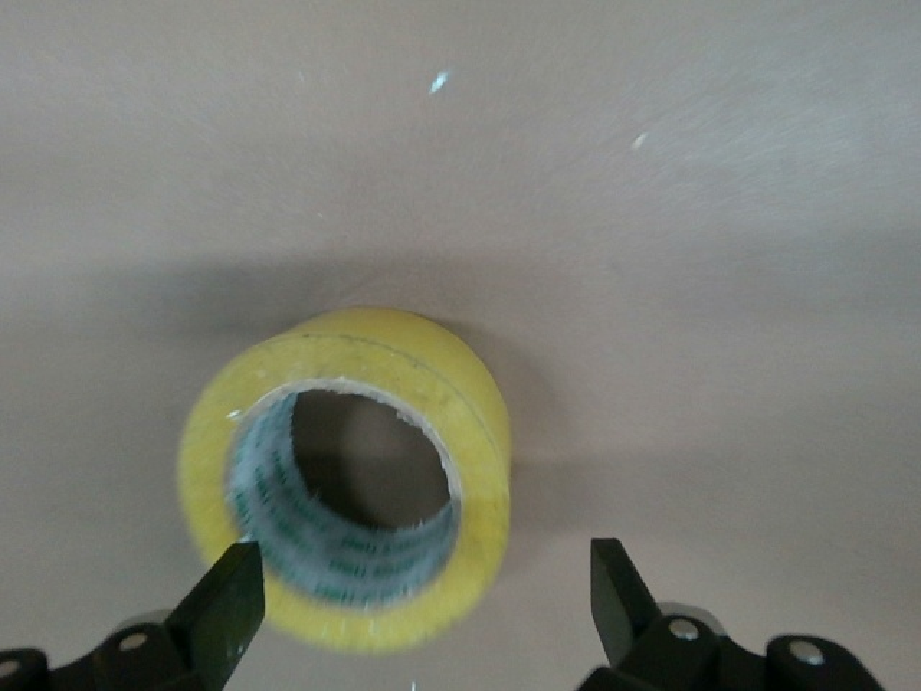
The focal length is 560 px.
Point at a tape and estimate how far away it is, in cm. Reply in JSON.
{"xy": [353, 477], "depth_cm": 23.2}
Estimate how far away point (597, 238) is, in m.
0.196
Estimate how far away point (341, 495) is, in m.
0.234
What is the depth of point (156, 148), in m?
0.206
